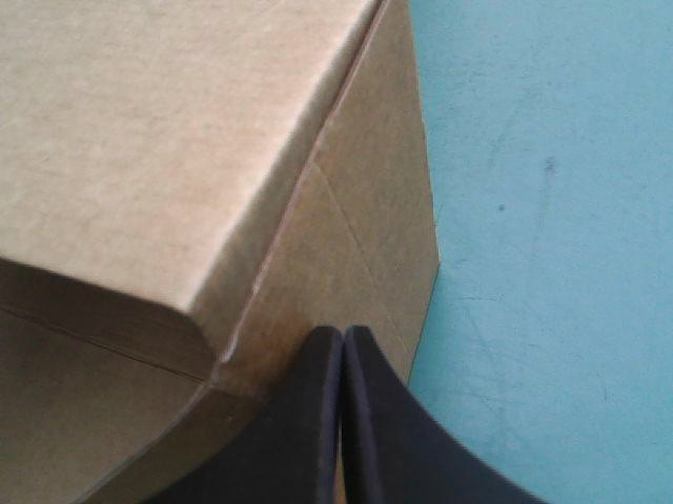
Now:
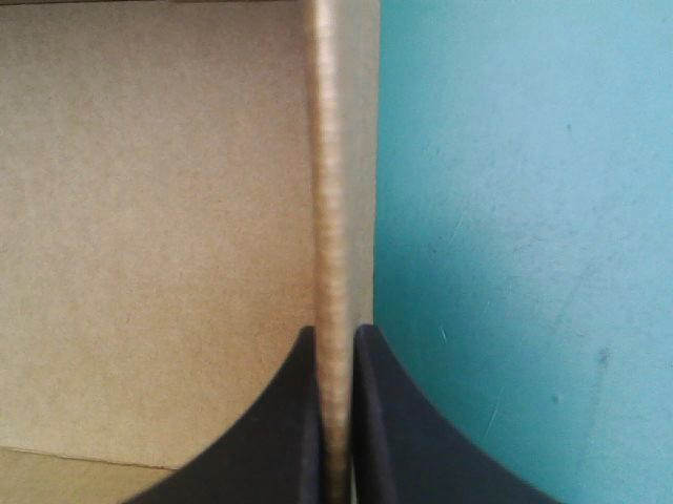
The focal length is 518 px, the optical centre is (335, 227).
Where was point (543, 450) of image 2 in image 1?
[490, 260]
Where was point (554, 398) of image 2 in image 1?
[500, 209]
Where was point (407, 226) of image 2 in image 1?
hidden
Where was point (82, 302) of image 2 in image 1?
out of view
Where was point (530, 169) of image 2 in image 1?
[471, 21]
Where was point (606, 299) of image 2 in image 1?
[548, 116]
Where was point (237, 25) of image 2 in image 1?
out of view
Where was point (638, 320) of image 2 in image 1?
[581, 130]
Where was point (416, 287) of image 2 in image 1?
hidden
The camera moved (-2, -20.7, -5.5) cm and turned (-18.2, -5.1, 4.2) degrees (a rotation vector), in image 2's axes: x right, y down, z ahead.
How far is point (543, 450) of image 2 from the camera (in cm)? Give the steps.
Match in image 1: (490, 260)
Lens distortion: small
Without the rotation = (490, 260) rotated by (18.2, 5.1, -4.2) degrees = (544, 77)
Shift in y = 77 - 450 = -373 px
Pixels from centre = 77 - 227 = -150 px
Depth = (focal length × move down - pixels from centre × move ahead) / shift = (518 × (-20.7) - (-150) × (-5.5)) / (-373) = (-10722.6 - 825) / (-373) = -11547.6 / (-373) = 31.0 cm
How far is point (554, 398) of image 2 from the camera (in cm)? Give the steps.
Match in image 1: (500, 209)
Lens distortion: small
Without the rotation = (500, 209) rotated by (18.2, 5.1, -4.2) degrees = (558, 17)
Shift in y = 17 - 398 = -381 px
Pixels from centre = 17 - 227 = -210 px
Depth = (focal length × move down - pixels from centre × move ahead) / shift = (518 × (-20.7) - (-210) × (-5.5)) / (-381) = (-10722.6 - 1155) / (-381) = -11877.6 / (-381) = 31.2 cm
